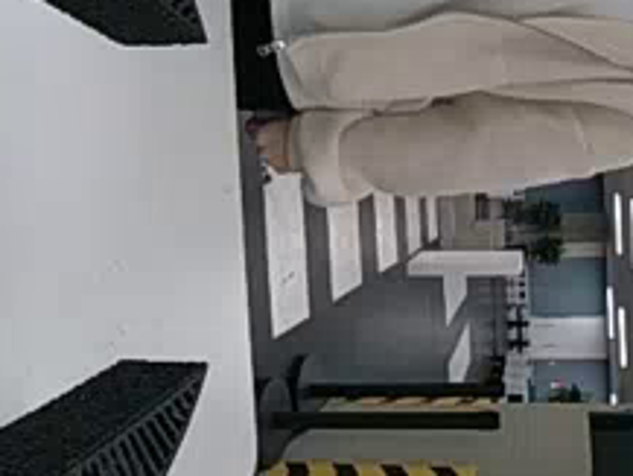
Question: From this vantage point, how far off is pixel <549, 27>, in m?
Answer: 0.654m

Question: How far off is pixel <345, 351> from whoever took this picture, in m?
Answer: 3.480m

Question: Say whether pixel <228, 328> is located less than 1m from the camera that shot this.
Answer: yep

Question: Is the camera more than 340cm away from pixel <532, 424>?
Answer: nope

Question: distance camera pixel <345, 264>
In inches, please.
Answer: 138.3in

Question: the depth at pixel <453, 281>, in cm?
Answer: 741.5cm

